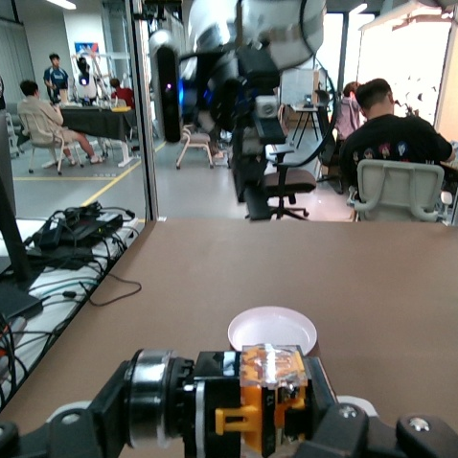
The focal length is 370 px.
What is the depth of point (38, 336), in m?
0.82
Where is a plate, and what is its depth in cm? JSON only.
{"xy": [263, 325], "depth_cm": 83.7}
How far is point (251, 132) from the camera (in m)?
0.41
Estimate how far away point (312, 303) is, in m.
0.94
